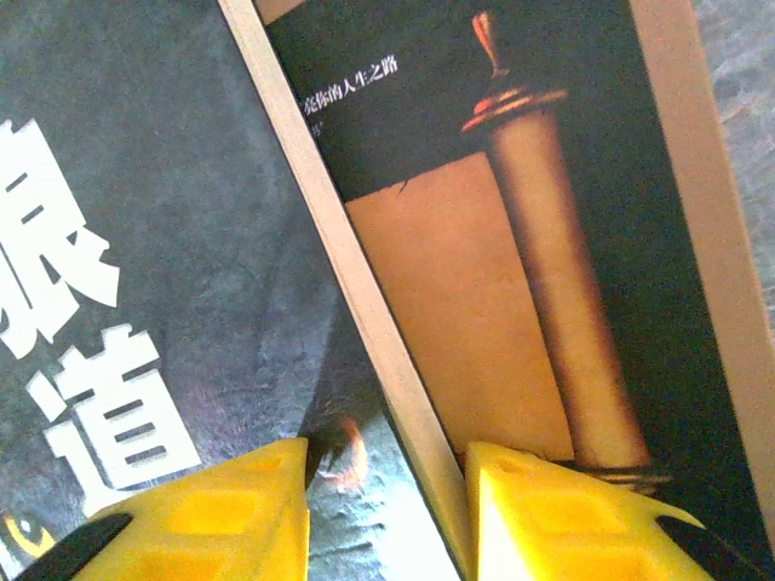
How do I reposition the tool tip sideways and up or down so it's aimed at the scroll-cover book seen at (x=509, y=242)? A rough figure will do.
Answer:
Shift it 2 centimeters to the right and 4 centimeters up.
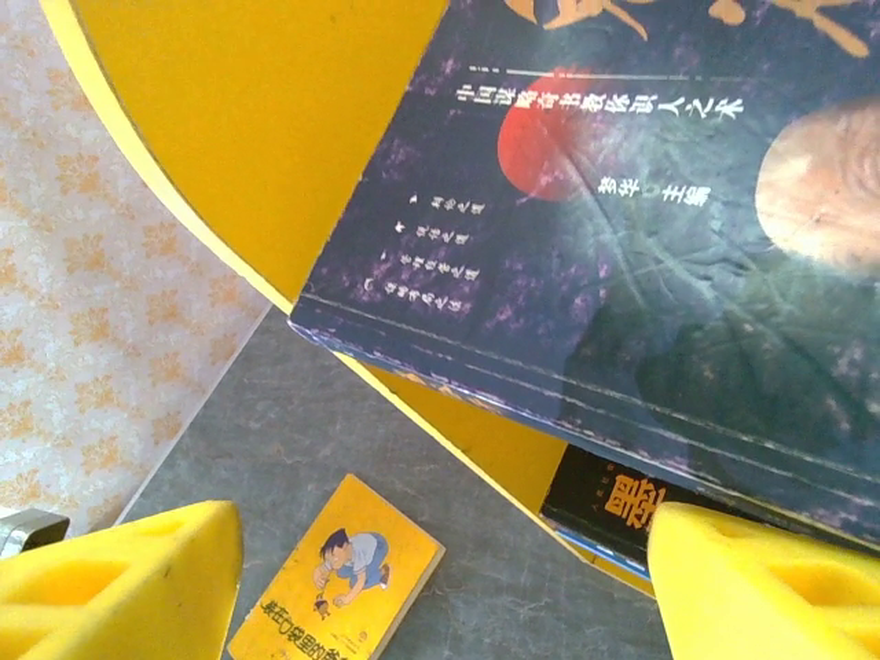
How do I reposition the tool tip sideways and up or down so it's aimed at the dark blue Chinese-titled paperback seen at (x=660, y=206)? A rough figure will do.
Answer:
Shift it 4 centimeters to the right and 5 centimeters up.
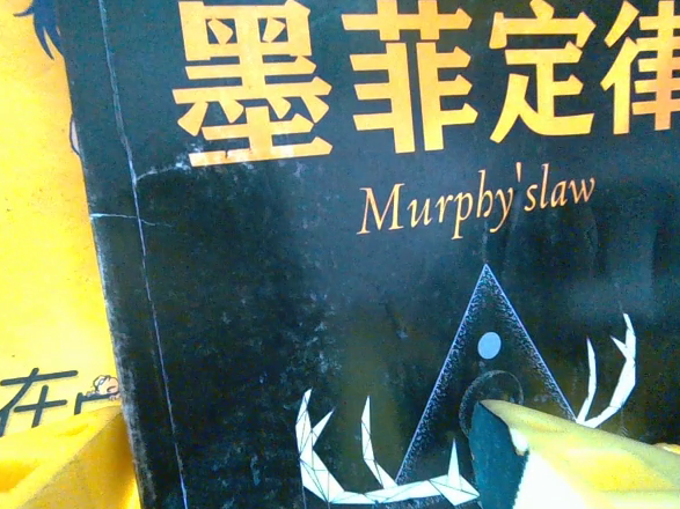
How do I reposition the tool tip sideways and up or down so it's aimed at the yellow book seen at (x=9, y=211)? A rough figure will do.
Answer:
Shift it 5 centimeters to the left and 4 centimeters up.
